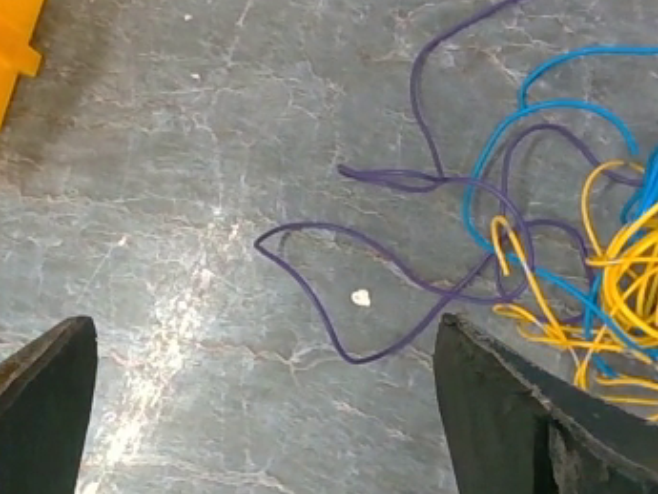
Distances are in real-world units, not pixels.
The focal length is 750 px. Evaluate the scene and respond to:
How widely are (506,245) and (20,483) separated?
0.207 metres

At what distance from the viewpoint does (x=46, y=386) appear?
0.115m

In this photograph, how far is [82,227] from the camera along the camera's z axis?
0.299 meters

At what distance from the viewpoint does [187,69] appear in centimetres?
30.2

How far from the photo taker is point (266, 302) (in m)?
0.285

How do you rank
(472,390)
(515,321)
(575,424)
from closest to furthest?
(575,424), (472,390), (515,321)

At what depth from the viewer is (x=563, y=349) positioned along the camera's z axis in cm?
26.9

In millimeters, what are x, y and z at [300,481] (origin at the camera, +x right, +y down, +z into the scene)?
(-11, 87, 275)

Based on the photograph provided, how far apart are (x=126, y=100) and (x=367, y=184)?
0.106m

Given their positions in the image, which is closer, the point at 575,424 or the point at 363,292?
the point at 575,424

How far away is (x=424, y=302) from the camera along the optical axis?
0.910 feet

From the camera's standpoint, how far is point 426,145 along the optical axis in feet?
0.934

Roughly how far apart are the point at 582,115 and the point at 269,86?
0.387ft

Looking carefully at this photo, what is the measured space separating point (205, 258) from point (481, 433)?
186 millimetres

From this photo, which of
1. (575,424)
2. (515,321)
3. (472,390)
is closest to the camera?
(575,424)

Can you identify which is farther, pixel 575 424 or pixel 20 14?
pixel 20 14

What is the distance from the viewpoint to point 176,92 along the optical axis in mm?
301

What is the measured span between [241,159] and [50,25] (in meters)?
0.106

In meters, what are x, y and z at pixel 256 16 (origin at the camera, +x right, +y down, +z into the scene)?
(-0.030, -0.093, 0.300)

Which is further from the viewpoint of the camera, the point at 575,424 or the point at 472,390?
the point at 472,390

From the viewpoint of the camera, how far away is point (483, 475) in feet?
0.395

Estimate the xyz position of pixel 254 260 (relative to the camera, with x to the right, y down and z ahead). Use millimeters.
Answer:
(-29, 5, 288)

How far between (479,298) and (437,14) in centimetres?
11.0
